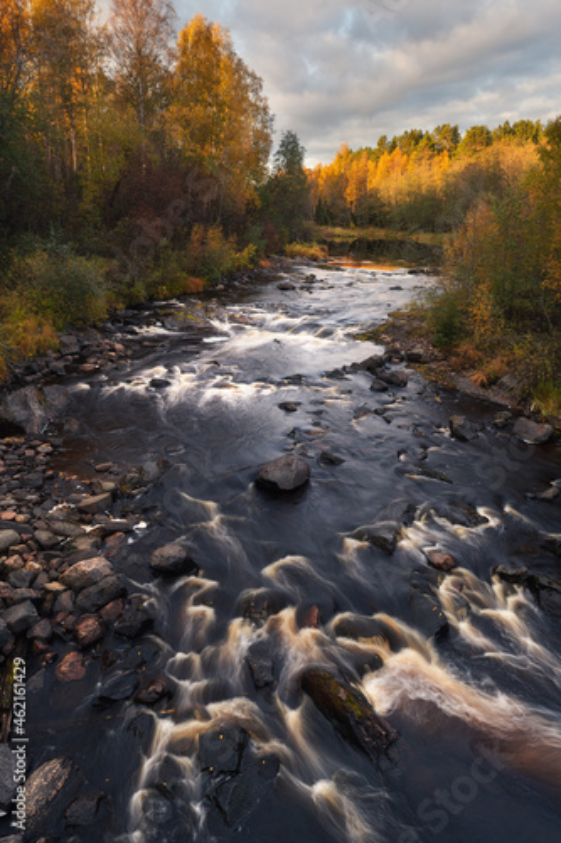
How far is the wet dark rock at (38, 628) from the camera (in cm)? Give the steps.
Edges: (26, 633), (52, 633)
Physical size: about 32.3 cm
Size in the image = 52 - 26 = 26 px
Focal length: about 410 px
Depth = focal length * physical size / size in the image = 410 * 32.3 / 26 = 509.3 cm
